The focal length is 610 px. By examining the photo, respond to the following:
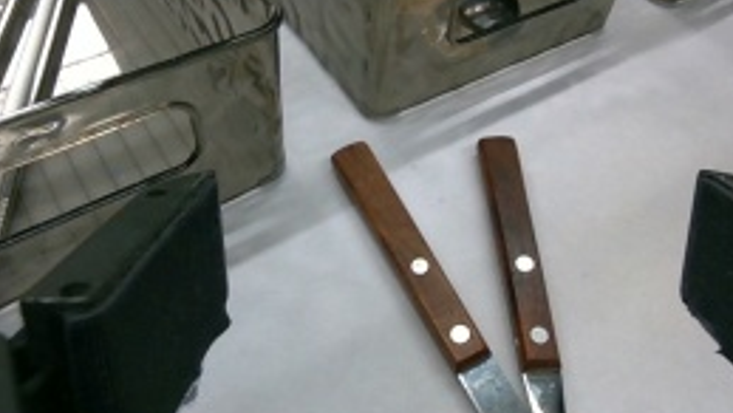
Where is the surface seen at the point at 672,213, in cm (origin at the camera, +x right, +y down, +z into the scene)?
(12.4, 0.3, 24.2)

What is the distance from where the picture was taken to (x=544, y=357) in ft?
0.638

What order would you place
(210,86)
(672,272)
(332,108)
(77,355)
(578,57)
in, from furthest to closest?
(578,57) > (332,108) > (672,272) > (210,86) > (77,355)

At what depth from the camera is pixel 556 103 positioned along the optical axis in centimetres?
27.5

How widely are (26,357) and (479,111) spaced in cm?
22.7

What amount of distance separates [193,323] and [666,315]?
184 mm

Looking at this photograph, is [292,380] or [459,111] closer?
[292,380]

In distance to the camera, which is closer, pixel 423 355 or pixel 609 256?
pixel 423 355

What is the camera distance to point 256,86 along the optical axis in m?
0.197

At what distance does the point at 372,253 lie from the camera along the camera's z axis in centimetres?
22.5

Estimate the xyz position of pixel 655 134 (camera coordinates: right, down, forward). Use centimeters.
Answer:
(13.1, -3.3, 26.8)

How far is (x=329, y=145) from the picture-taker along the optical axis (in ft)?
0.831

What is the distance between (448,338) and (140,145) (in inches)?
5.58

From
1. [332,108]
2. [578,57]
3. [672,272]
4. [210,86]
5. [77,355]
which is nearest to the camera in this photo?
[77,355]

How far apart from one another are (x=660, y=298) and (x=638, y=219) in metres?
0.035

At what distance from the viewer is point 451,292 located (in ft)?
0.673

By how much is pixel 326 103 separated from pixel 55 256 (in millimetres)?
121

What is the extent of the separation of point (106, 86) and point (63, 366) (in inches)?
4.56

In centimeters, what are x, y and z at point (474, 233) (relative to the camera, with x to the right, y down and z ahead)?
(4.1, 1.0, 23.2)

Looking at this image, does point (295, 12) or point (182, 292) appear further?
point (295, 12)

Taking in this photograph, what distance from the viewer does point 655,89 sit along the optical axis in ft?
0.936

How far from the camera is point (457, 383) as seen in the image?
19.9 cm

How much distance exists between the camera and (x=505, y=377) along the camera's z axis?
194 millimetres
